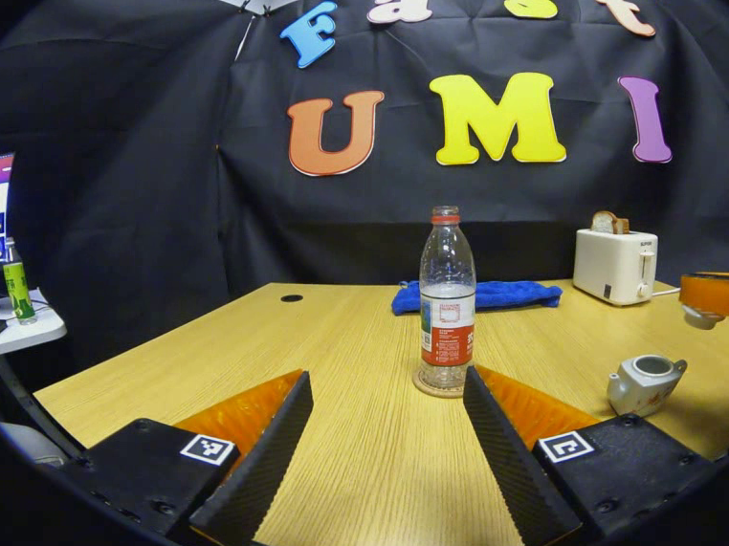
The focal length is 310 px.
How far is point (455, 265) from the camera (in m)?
0.278
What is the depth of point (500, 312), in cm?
52.3
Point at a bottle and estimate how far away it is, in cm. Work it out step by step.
Position in the image: (448, 268)
Opposite edges: (421, 300), (474, 302)
Span in the image = √((474 - 421)² + (302 - 300)²) = 53 px
Real span ≈ 5.2 cm
Depth = focal length × real span / span in the image = 310 × 5.2 / 53 = 30.4 cm
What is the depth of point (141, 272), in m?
0.612
